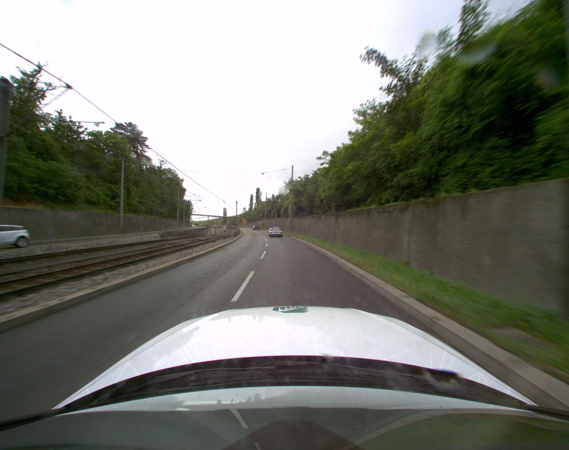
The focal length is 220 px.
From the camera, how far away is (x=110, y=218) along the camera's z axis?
30.6 meters

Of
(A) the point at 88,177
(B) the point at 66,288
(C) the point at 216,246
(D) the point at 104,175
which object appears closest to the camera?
(B) the point at 66,288

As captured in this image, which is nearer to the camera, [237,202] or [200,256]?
[200,256]

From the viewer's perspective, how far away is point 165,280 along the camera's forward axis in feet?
21.1

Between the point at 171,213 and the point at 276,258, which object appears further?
the point at 171,213

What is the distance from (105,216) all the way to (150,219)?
13.7 m

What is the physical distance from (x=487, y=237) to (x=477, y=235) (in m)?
0.20

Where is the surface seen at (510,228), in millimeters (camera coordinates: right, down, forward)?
(3738, 62, 3498)

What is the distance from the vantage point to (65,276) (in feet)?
24.6

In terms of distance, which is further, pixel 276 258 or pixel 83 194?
pixel 83 194

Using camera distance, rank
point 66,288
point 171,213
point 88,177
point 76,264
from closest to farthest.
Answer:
point 66,288
point 76,264
point 88,177
point 171,213

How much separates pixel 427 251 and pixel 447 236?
0.78 metres

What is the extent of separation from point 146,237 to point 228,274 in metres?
22.4

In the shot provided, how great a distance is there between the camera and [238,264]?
8703mm

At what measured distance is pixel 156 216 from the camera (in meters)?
51.4

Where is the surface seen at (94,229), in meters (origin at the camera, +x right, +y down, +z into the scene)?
(-23.90, 0.57, 27.56)

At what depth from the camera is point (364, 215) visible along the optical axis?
1001 centimetres

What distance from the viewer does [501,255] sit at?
3593 mm

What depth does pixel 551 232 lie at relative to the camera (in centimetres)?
294

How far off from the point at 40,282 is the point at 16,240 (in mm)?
14007

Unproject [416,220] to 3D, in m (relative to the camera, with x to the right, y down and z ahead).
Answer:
(3.79, -0.13, 6.13)

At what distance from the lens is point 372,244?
8.93m

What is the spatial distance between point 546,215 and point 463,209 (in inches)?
58.1
